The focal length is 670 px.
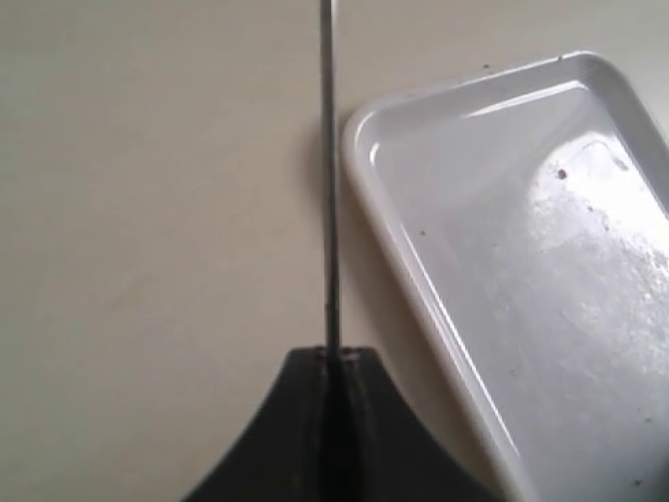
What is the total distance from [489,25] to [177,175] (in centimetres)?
19.1

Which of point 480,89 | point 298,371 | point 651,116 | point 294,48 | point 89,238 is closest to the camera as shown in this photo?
point 298,371

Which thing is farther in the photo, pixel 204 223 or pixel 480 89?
pixel 480 89

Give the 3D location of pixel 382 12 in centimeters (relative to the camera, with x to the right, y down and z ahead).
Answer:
(2.3, -11.3, 31.5)

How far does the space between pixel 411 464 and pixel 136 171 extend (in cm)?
18.5

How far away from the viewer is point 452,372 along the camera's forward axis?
0.262 m

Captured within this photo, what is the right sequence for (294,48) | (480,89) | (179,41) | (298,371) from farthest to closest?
1. (480,89)
2. (294,48)
3. (179,41)
4. (298,371)

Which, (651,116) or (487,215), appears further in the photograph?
(651,116)

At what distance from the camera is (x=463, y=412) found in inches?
10.35

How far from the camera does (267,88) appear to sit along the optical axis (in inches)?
10.79

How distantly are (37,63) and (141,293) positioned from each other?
0.298 feet

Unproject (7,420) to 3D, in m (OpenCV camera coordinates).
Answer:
(-0.095, 0.049, 0.199)

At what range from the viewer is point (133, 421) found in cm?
21.3

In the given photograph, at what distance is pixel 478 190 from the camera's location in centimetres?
30.3

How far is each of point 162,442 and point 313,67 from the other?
0.537 ft

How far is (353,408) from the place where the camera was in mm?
94

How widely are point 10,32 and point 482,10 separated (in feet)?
0.740

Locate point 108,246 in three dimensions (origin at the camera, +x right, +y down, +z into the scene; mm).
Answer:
(-76, -1, 227)

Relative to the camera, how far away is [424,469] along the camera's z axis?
0.079 meters

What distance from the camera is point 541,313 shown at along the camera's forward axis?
0.295 m

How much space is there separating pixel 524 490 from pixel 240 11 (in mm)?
222

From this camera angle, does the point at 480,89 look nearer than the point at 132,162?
No

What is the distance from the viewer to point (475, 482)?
0.078 m
